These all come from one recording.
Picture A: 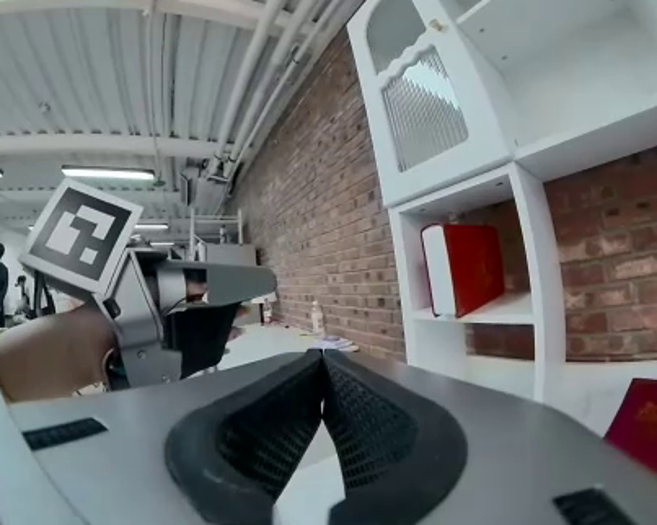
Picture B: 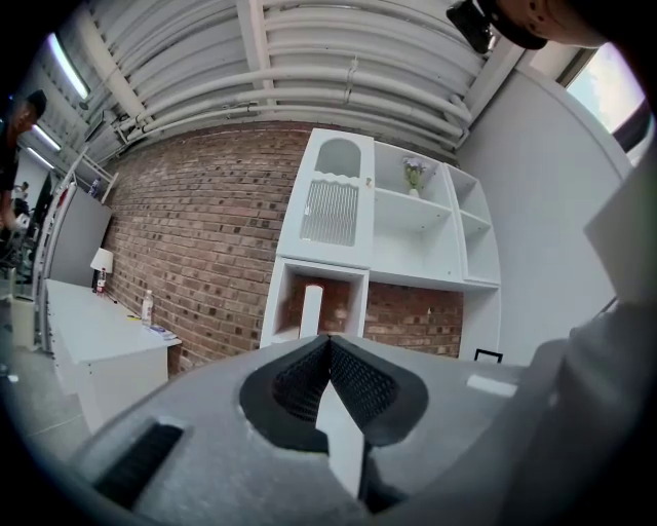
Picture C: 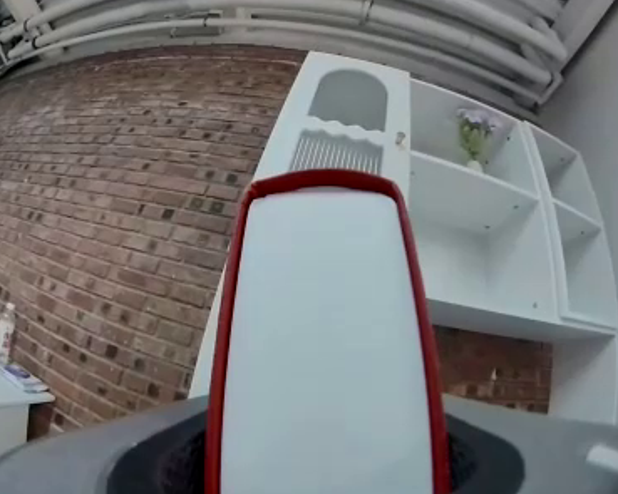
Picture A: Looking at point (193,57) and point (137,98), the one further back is point (137,98).
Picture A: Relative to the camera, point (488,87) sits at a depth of 33 cm.
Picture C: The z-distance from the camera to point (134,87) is 107 cm.
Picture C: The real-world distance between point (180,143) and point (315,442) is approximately 110 cm.
